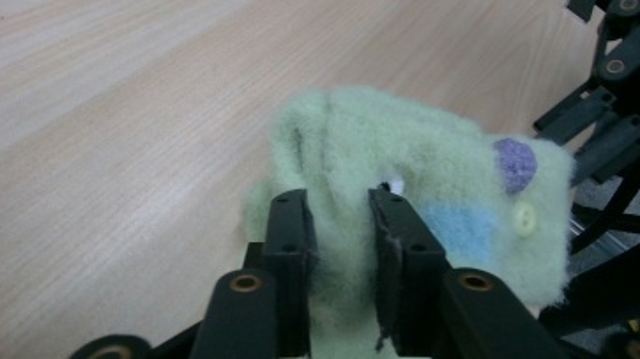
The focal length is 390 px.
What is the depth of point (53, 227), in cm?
11.8
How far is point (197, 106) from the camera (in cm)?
15.3
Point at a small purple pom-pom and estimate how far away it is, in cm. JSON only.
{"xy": [515, 161], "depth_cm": 11.5}
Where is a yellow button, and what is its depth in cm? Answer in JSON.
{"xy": [522, 214], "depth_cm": 11.9}
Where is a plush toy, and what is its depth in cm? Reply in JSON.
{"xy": [361, 140], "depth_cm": 10.2}
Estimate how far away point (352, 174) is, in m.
0.10
